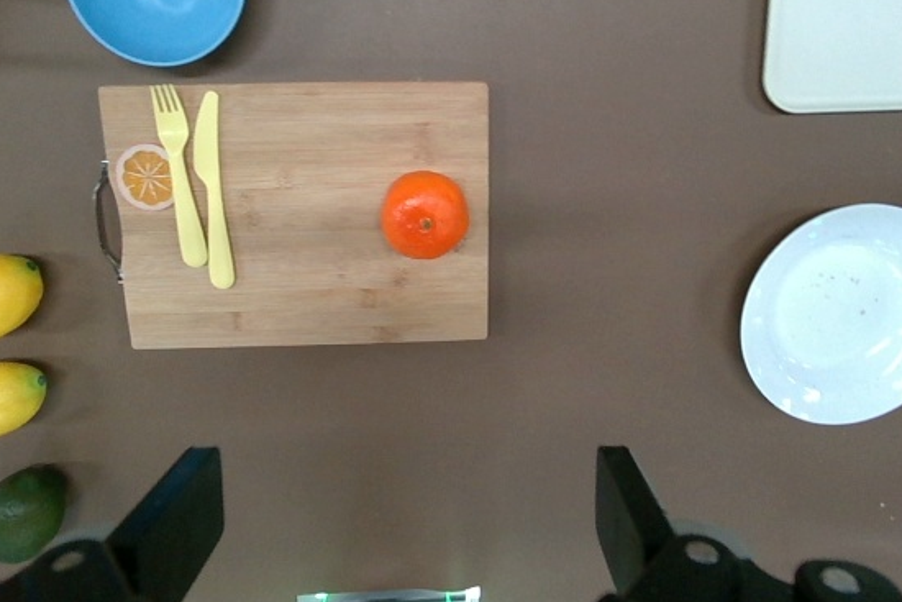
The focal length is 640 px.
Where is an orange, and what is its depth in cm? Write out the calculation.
Pixel: (425, 205)
Edge pixels: (424, 169), (424, 258)
Size in pixels = 258 - 169 = 89 px
Actual size ≈ 7.4 cm
Distance = focal length * actual size / size in pixels = 640 * 7.4 / 89 = 53.2 cm
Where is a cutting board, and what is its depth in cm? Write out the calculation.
Pixel: (312, 151)
Edge pixels: (120, 217), (488, 210)
Size in pixels = sqrt((488 - 120)^2 + (217 - 210)^2) = 368 px
Actual size ≈ 32.2 cm
Distance = focal length * actual size / size in pixels = 640 * 32.2 / 368 = 56.0 cm
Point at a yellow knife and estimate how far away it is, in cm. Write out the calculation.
Pixel: (207, 127)
Edge pixels: (203, 101), (220, 287)
Size in pixels = sqrt((220 - 203)^2 + (287 - 101)^2) = 187 px
Actual size ≈ 16.3 cm
Distance = focal length * actual size / size in pixels = 640 * 16.3 / 187 = 55.8 cm
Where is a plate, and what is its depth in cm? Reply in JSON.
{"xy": [856, 304], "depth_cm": 62.8}
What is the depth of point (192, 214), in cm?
54.9
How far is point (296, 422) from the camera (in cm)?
61.7
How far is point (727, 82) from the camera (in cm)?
57.4
